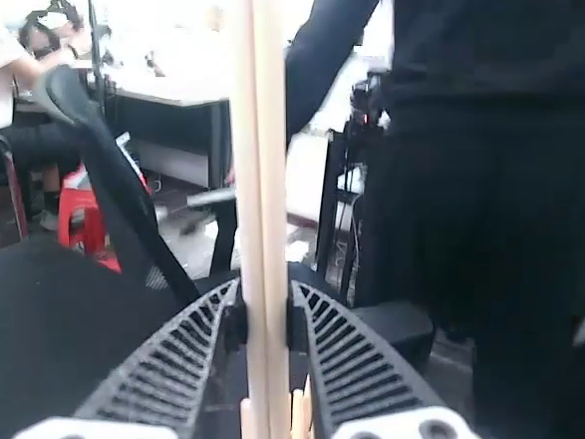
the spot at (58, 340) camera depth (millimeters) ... 468
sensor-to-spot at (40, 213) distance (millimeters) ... 1465
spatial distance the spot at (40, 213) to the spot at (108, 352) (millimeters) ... 1196
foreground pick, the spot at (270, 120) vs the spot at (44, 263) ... spot at (270, 120)
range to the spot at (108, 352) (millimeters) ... 458
